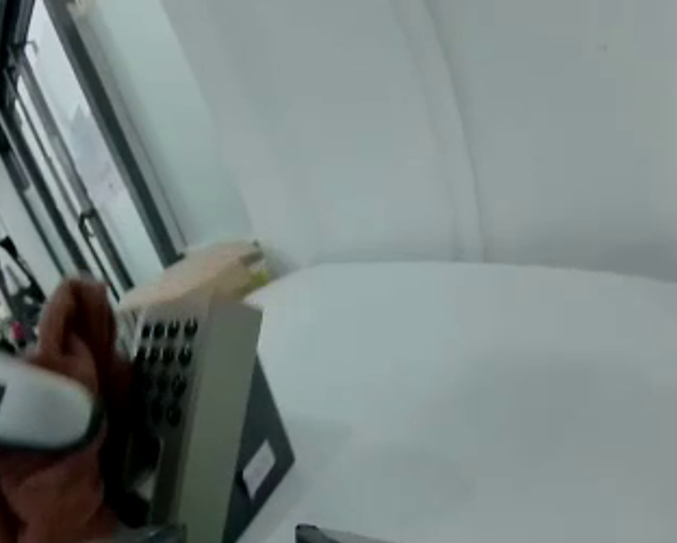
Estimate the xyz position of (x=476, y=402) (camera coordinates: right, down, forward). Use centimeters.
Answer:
(9.6, 8.1, 21.4)

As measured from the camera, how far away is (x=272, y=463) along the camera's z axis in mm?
169

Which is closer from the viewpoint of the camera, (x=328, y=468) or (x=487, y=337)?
(x=328, y=468)

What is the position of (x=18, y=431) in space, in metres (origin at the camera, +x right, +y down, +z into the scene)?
(-0.104, 0.048, 0.065)

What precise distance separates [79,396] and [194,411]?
0.045 meters

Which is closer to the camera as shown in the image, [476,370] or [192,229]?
[476,370]

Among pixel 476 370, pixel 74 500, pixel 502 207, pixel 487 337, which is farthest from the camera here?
pixel 502 207

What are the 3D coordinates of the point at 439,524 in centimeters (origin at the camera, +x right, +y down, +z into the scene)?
(5.9, 11.8, 13.8)

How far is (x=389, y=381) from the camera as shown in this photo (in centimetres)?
25.6

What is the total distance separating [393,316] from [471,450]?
0.597 ft

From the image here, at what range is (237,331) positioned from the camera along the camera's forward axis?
0.135m

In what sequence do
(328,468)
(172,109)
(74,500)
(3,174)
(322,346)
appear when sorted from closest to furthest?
1. (74,500)
2. (328,468)
3. (322,346)
4. (172,109)
5. (3,174)

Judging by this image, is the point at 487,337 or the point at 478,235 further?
the point at 478,235

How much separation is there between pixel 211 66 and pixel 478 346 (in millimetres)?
557

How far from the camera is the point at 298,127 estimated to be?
1.652ft

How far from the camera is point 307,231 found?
568 millimetres

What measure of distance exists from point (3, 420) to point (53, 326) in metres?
0.045

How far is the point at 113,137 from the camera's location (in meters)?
1.180

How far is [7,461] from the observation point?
0.066 meters

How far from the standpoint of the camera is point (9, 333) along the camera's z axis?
2.302m

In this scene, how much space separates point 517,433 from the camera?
18.2 cm

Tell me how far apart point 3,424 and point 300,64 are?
0.531 metres

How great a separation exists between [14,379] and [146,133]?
1.463 meters
